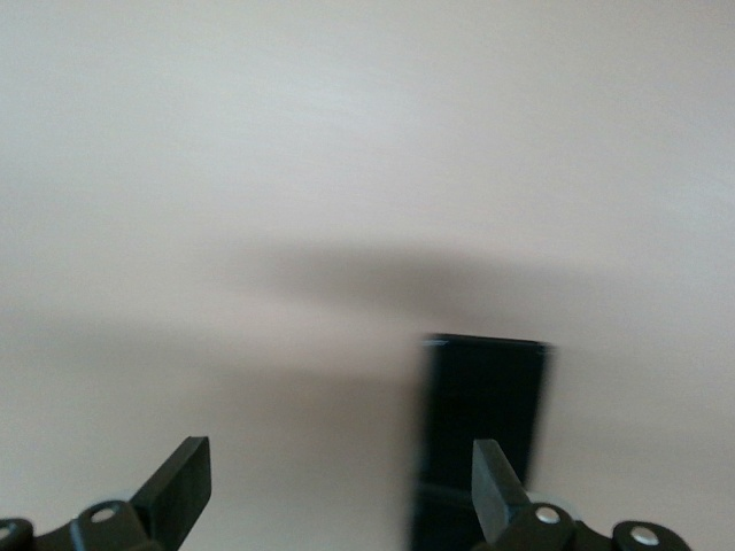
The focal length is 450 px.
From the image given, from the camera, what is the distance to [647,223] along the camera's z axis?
0.25 metres

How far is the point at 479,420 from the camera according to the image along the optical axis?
258mm

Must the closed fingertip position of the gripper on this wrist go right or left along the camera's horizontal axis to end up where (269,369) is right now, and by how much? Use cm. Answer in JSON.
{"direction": "left", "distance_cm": 5.2}

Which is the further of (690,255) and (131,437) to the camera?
(131,437)

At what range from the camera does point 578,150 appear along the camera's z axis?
241 millimetres

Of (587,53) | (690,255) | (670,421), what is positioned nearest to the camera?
(587,53)

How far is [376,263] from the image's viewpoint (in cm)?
25.7

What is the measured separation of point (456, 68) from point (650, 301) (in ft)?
0.57

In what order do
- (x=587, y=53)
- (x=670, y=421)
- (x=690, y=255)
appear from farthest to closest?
(x=670, y=421) → (x=690, y=255) → (x=587, y=53)

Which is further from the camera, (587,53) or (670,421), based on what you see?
(670,421)

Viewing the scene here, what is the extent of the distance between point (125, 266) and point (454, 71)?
216 mm

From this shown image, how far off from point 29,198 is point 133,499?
0.22 m

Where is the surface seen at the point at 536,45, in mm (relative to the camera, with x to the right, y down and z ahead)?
(87, -123, 231)

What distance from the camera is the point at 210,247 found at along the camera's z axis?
0.26m

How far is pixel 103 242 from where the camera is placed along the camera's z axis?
0.845ft

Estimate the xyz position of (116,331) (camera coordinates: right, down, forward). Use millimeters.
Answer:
(-155, 31, 269)

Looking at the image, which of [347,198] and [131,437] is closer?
[347,198]

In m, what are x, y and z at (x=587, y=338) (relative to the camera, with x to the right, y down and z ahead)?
(0.128, 0.034, 0.263)

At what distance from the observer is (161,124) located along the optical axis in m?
0.24

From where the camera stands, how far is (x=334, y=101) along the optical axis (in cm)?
23.8

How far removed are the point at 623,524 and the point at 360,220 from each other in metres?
0.19

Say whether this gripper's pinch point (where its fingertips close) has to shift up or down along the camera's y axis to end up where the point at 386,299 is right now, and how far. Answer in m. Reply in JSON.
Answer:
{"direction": "up", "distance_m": 0.051}

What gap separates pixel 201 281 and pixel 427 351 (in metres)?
0.14

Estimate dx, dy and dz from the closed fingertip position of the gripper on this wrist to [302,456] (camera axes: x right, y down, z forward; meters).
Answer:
(-0.034, 0.050, 0.120)

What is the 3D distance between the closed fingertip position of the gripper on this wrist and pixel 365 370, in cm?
10.7

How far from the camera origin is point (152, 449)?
28.5 cm

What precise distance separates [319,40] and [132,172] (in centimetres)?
12.7
